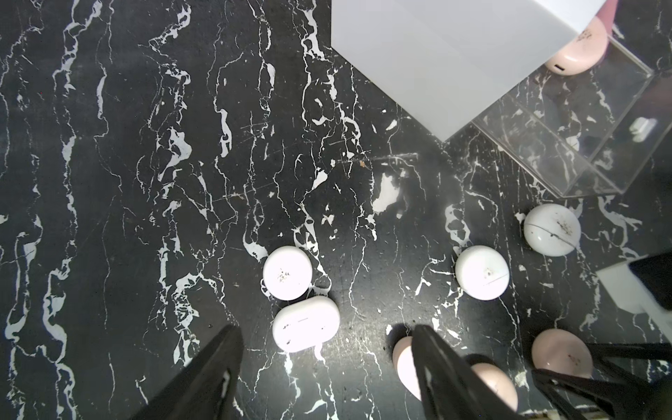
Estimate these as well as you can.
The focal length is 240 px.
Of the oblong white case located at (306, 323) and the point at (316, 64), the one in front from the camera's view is the oblong white case located at (306, 323).
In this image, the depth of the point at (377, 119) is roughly 10.5 inches.
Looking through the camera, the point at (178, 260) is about 10.0 inches away.
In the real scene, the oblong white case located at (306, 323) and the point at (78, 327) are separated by 9.6 inches, point to point.
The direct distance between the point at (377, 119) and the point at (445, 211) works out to 4.8 inches.
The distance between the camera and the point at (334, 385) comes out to 9.5 inches.
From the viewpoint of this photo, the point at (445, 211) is 10.1 inches away.
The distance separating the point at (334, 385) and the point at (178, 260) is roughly 8.0 inches.
